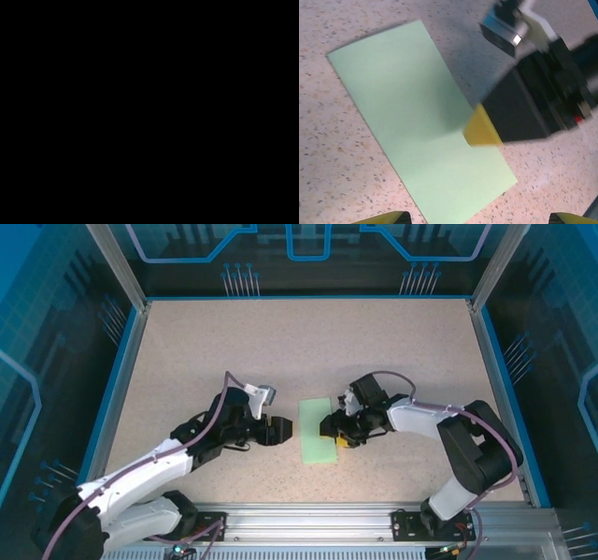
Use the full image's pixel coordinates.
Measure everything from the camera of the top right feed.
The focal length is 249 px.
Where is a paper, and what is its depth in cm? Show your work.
Position in the image: (416, 114)
Endpoints: (371, 36), (477, 211)
Size in the image = sqrt((477 - 371)^2 + (211 - 36)^2) = 205 px
Actual size: about 20.5 cm
Depth = focal length * actual size / size in the image = 249 * 20.5 / 205 = 24.9 cm
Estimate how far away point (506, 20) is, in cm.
20.9
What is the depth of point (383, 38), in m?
0.248
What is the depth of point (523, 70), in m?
0.183
